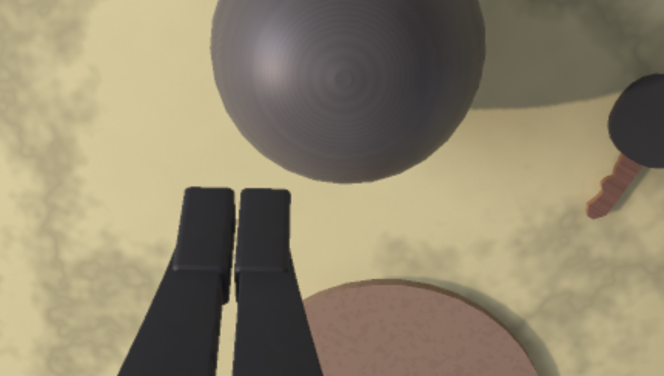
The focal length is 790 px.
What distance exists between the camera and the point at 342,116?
16.5cm

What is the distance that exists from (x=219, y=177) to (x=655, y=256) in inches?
5.30

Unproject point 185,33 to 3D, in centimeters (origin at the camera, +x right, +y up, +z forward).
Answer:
(-4.3, 4.5, 22.6)

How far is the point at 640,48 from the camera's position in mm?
223

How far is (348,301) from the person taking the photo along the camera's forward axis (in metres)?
0.251

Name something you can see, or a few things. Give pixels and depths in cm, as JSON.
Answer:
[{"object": "key", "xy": [650, 133], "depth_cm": 22.8}, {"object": "ball", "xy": [347, 45], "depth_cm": 15.9}]

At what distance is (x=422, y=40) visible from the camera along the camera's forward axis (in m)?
0.163

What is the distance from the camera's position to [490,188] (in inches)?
9.43

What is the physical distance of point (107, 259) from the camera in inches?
9.98

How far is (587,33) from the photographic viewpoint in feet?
0.727

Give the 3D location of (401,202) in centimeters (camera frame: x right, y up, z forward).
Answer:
(2.1, -0.4, 24.2)

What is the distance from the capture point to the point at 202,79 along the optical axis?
231mm
